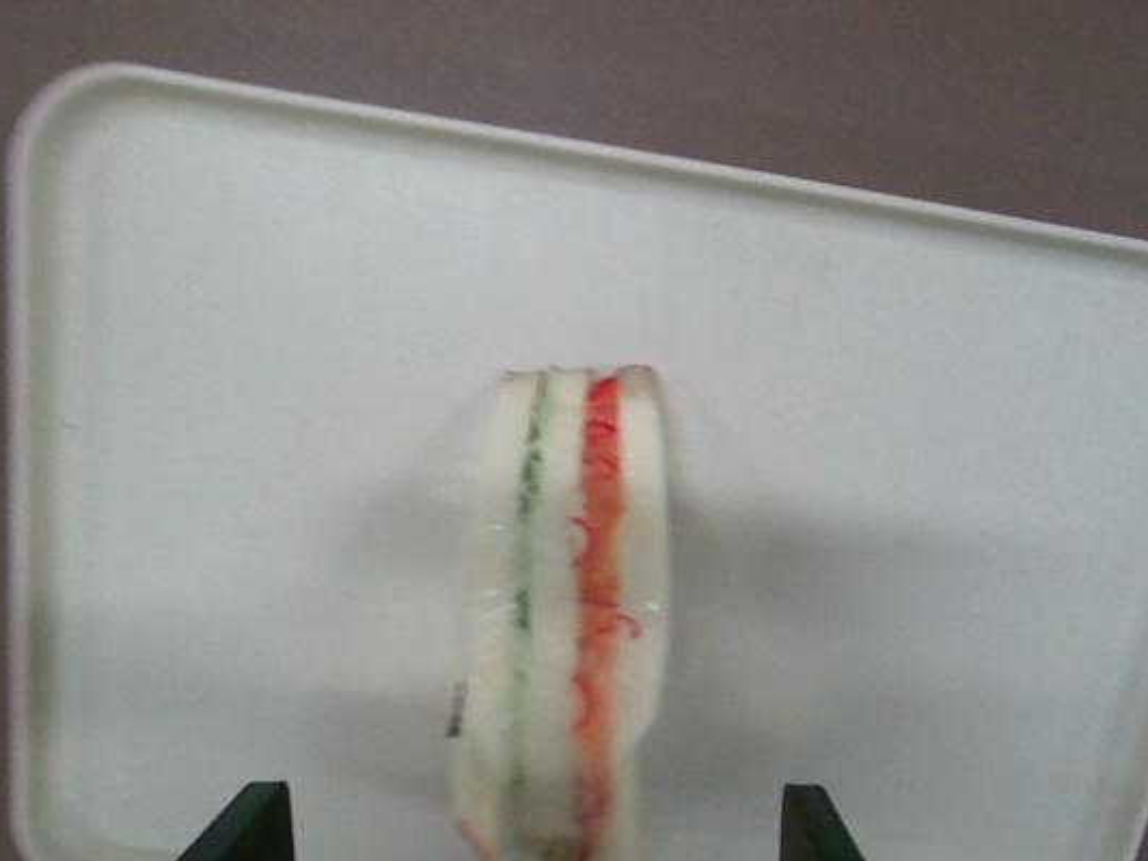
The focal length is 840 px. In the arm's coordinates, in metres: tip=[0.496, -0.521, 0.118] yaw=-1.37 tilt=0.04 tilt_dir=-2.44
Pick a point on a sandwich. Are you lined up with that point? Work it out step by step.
Sandwich: at (559, 626)
Spot straight below the gripper: (552, 706)
Error right in the image ~ 0.003 m
Error up in the image ~ 0.018 m
Image right, in the arm's axes = (cos(yaw), sin(yaw)) = (cos(-1.37), sin(-1.37)) = (0.199, -0.980)
Image up, in the arm's axes = (-sin(yaw), cos(yaw)) = (0.980, 0.199)
Move = error right * image right + error up * image up = 0.003 * (0.199, -0.980) + 0.018 * (0.980, 0.199) = (0.018, 0.001) m
Target = tip + move = (0.496, -0.521) + (0.018, 0.001) = (0.514, -0.520) m
Distance to move = sqrt(0.018**2 + 0.001**2) = 0.018 m
Lined up (within 0.02 m)? 0.018 < 0.02, so yes
